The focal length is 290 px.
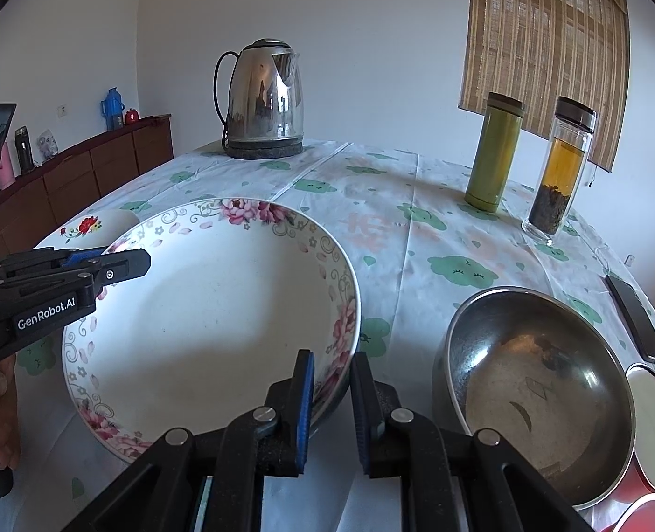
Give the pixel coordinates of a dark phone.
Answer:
[636,319]

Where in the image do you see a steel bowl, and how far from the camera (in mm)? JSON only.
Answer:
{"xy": [536, 407], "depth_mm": 113}

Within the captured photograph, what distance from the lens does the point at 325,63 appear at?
1.41 m

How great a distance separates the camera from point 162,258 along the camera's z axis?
0.582 feet

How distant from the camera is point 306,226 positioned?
0.18 meters

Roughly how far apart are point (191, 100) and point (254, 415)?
2.39m

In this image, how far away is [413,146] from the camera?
1565 millimetres

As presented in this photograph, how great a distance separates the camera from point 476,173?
0.38m

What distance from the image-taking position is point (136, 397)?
119 millimetres

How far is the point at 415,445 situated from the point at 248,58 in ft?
1.97

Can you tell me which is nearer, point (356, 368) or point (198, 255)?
point (356, 368)

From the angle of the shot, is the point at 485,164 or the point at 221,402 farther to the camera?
the point at 485,164

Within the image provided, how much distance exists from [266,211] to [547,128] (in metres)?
1.89

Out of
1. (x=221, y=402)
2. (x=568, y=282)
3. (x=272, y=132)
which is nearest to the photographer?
(x=221, y=402)

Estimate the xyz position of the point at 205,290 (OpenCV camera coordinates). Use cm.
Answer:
(-8.1, 1.5, 17.7)

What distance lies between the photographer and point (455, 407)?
0.09 metres

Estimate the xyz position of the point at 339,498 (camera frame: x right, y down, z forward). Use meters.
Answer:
(0.006, 0.107, 0.101)

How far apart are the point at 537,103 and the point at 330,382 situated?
1.92 m

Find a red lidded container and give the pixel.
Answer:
(652, 435)

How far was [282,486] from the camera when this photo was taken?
0.10 metres
